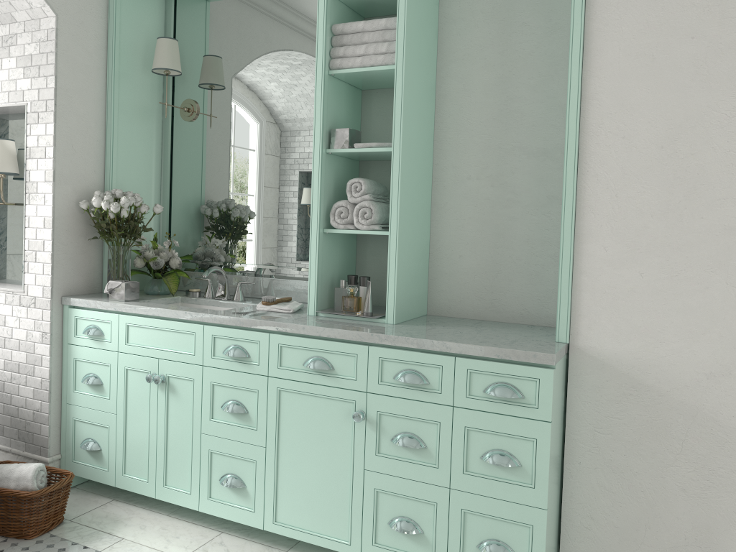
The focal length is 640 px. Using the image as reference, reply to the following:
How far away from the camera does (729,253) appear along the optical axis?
2497mm

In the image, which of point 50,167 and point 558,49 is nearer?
point 558,49

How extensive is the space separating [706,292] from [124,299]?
115 inches

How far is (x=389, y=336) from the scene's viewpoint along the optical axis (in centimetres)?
280

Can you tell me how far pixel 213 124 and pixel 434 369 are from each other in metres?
2.31

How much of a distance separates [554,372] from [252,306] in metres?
1.76

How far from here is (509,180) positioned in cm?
329

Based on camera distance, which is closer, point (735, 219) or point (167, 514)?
point (735, 219)

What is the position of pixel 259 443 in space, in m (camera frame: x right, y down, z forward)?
(-0.53, 0.95, 3.12)

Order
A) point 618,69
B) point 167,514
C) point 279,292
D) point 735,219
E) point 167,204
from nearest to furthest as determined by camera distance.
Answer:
point 735,219, point 618,69, point 167,514, point 279,292, point 167,204

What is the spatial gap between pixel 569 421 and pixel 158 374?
2099 mm

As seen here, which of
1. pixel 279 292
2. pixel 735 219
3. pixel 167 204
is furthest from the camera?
pixel 167 204

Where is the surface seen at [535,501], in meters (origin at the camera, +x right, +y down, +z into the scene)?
(0.67, 1.01, 2.54)

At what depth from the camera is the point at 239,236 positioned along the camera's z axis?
4.04m

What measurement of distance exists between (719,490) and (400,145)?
1.99m

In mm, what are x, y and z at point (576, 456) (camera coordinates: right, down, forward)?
(905, 897, 2761)

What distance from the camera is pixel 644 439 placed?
264 centimetres

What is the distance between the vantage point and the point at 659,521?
2622mm

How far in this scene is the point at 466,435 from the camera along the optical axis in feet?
8.74

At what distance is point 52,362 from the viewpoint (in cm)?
369

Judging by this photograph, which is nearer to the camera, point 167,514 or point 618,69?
point 618,69

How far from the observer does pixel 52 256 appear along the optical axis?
12.0ft

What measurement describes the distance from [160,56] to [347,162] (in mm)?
1414
